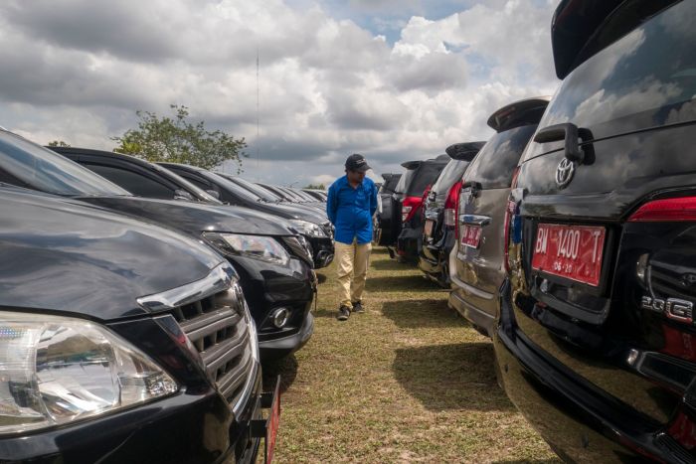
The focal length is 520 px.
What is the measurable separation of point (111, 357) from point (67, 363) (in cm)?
9

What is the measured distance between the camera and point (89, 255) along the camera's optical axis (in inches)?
49.4

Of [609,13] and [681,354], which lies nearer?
[681,354]

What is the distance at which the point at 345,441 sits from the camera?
2.60m

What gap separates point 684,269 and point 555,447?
2.56 feet

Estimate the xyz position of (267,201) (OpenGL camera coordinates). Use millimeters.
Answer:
(-1119, 431, -7312)

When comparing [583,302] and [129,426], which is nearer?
[129,426]

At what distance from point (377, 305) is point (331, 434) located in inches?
134

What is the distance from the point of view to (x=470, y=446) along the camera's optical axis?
8.31 feet

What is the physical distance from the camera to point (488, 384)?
3391 millimetres

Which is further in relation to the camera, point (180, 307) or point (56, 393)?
point (180, 307)

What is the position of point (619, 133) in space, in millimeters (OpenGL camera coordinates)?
(673, 243, -1294)

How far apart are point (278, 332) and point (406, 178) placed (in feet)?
18.1

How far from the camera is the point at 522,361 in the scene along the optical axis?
1.69m

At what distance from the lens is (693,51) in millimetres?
1157

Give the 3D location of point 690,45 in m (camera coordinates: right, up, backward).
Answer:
(0.77, 0.42, -1.17)

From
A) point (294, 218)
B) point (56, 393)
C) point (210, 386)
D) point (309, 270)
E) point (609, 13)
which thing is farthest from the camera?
point (294, 218)

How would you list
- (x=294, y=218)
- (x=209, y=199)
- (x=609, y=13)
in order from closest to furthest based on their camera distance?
(x=609, y=13) → (x=209, y=199) → (x=294, y=218)

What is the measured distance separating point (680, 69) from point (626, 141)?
19cm

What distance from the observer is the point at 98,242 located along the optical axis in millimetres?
1350

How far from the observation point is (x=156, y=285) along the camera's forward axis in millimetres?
1310

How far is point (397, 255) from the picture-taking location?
7.99 m

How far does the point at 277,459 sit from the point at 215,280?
1215mm
